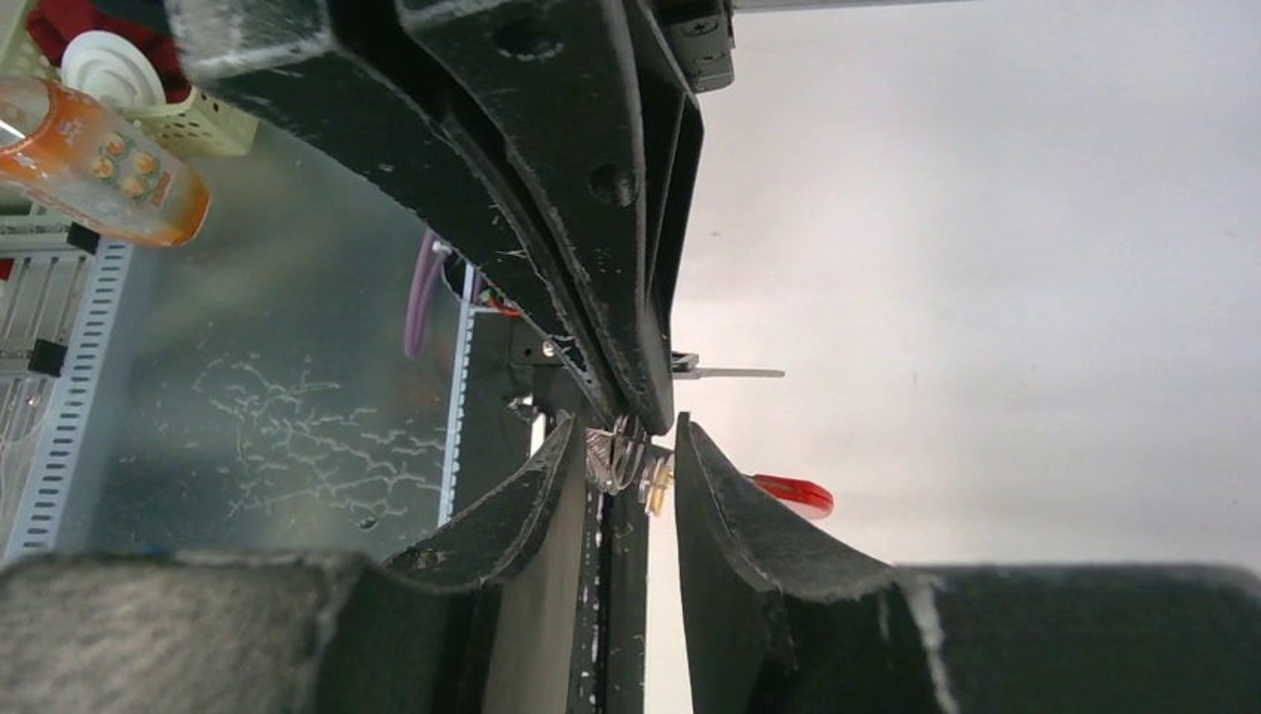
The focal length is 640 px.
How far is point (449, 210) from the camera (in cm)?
10.5
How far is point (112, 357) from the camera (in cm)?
57.2
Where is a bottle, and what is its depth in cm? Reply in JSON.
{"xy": [85, 164], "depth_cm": 48.2}
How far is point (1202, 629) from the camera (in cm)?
3.1
